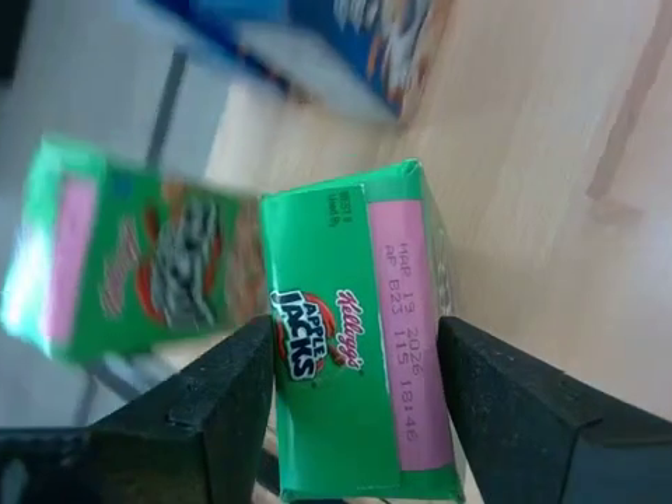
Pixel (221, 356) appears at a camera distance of 3.2 in.
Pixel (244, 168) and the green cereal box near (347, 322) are 7.5 in apart.
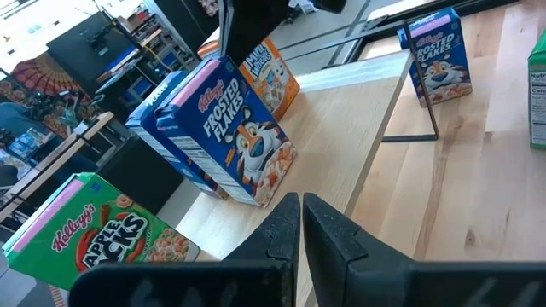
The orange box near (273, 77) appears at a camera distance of 13.6 in.
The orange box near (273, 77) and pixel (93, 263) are 10.4 in apart.
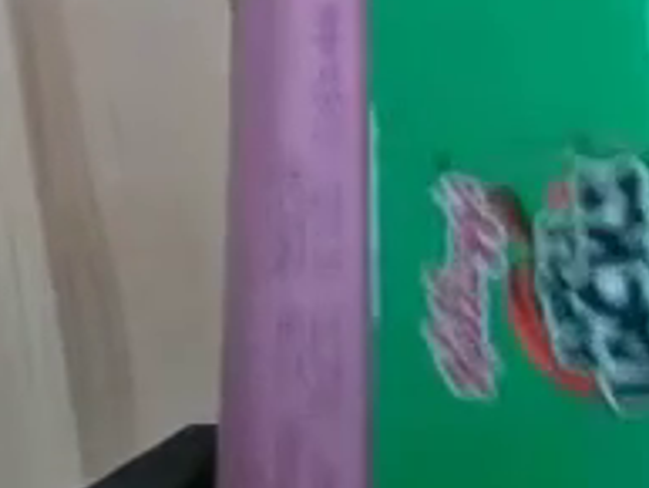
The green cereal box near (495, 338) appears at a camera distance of 3.2 in.
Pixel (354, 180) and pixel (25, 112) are 6.0 in apart.
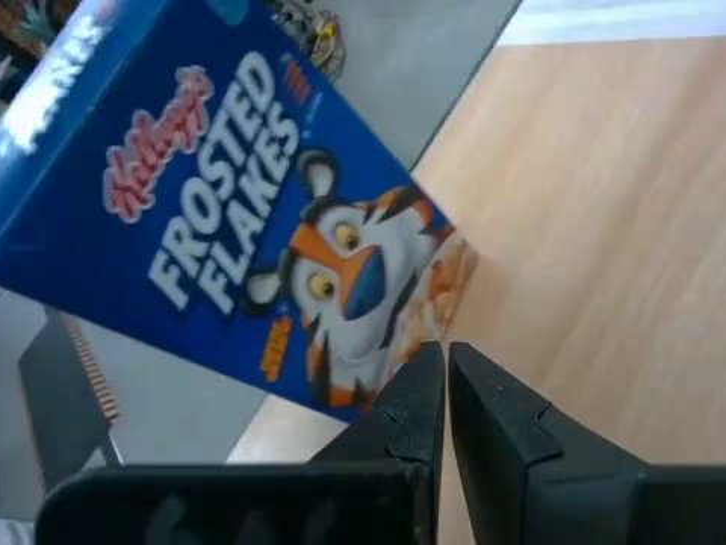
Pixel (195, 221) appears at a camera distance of 4.2 in.
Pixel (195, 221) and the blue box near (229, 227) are 0.3 in apart.
